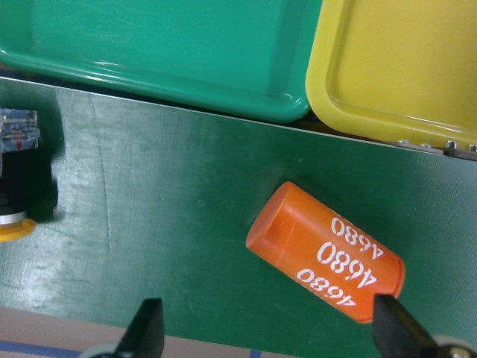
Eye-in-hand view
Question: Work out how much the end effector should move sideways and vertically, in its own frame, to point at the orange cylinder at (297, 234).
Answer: right: 1.8 centimetres, up: 2.5 centimetres

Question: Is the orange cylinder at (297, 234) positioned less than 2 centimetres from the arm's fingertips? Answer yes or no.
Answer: no

